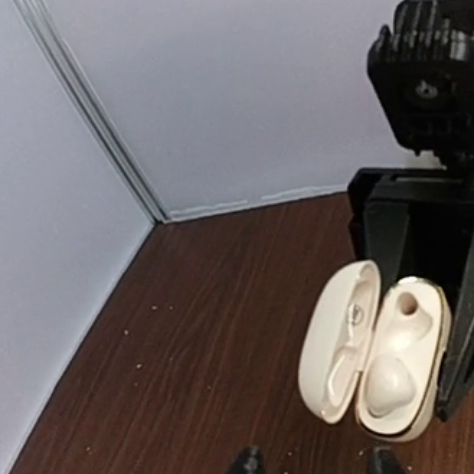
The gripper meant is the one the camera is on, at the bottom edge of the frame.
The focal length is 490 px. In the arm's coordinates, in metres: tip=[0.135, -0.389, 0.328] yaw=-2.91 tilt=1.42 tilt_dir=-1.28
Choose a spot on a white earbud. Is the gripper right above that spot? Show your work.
White earbud: at (389, 386)
Spot straight below the gripper: below the picture
Gap right in the picture ≈ 0.012 m
Gap up in the picture ≈ 0.038 m
Picture right, in the arm's axes = (cos(yaw), sin(yaw)) = (cos(-2.91), sin(-2.91)) = (-0.973, -0.230)
Picture up, in the arm's axes = (-sin(yaw), cos(yaw)) = (0.230, -0.973)
Move = gap right × picture right + gap up × picture up = 0.012 × (-0.973, -0.230) + 0.038 × (0.230, -0.973) = (-0.003, -0.040) m
New position = tip + move = (0.135, -0.389) + (-0.003, -0.040) = (0.132, -0.429) m
Length of the move = √((-0.003)² + (-0.040)²) = 0.040 m
Lined up (within 0.02 m)? 0.040 ≥ 0.02, so no
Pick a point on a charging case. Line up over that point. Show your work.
Charging case: at (370, 343)
Spot straight below the gripper: below the picture
Gap right in the picture ≈ 0.007 m
Gap up in the picture ≈ 0.058 m
Picture right, in the arm's axes = (cos(yaw), sin(yaw)) = (cos(-2.91), sin(-2.91)) = (-0.973, -0.230)
Picture up, in the arm's axes = (-sin(yaw), cos(yaw)) = (0.230, -0.973)
Move = gap right × picture right + gap up × picture up = 0.007 × (-0.973, -0.230) + 0.058 × (0.230, -0.973) = (0.007, -0.058) m
New position = tip + move = (0.135, -0.389) + (0.007, -0.058) = (0.142, -0.447) m
Length of the move = √(0.007² + (-0.058)²) = 0.058 m
Lined up before the move (within 0.02 m)? 0.058 ≥ 0.02, so no
